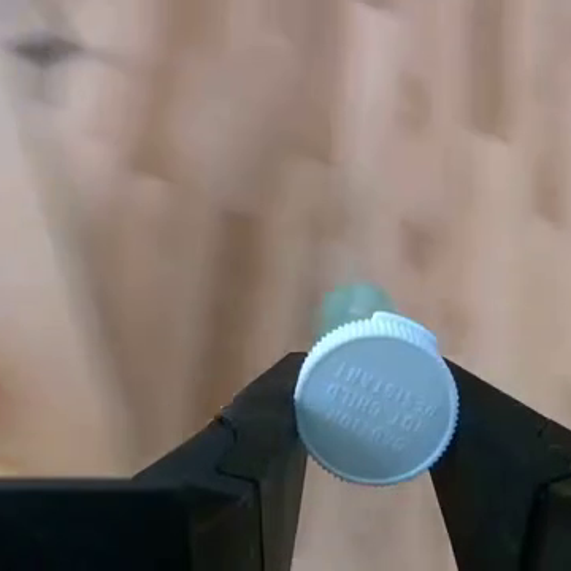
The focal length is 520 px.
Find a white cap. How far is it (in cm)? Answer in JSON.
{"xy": [376, 397], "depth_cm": 8.4}
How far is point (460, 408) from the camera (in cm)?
7.9
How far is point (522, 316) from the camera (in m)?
0.382
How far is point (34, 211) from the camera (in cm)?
22.3
